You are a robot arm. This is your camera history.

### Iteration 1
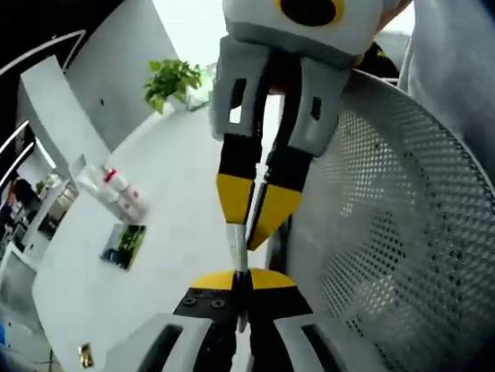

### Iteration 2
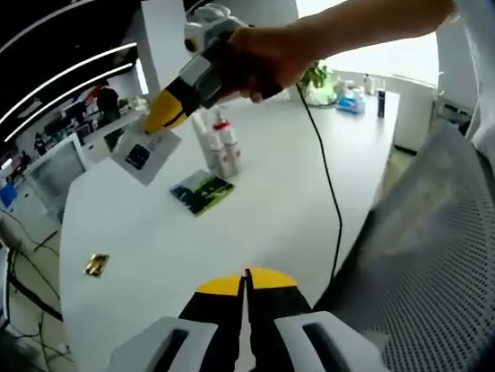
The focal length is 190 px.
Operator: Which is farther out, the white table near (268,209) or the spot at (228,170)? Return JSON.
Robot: {"estimate": "spot at (228,170)"}
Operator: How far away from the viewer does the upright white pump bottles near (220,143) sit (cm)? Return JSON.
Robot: {"estimate_cm": 43.1}
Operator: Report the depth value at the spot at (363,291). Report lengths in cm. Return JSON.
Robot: {"estimate_cm": 18.3}
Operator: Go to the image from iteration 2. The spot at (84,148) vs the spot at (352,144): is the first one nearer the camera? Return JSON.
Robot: {"estimate": false}
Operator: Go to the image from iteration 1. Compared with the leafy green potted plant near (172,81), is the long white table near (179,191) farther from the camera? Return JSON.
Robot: {"estimate": false}
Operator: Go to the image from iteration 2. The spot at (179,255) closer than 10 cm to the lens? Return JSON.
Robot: {"estimate": false}
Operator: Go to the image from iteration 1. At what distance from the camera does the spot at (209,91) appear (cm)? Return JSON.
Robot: {"estimate_cm": 101.7}
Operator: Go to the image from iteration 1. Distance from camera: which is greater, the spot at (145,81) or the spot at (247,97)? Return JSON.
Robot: {"estimate": "spot at (145,81)"}
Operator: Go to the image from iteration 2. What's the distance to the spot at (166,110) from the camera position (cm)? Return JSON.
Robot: {"estimate_cm": 16.9}
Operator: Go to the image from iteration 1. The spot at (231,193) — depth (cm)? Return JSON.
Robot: {"estimate_cm": 10.5}
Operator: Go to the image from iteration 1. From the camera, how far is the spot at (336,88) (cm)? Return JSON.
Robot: {"estimate_cm": 9.1}
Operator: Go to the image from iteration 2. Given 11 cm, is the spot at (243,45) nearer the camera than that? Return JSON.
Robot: {"estimate": false}
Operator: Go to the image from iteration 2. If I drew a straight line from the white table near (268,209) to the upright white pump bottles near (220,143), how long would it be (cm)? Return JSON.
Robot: {"estimate_cm": 19.0}
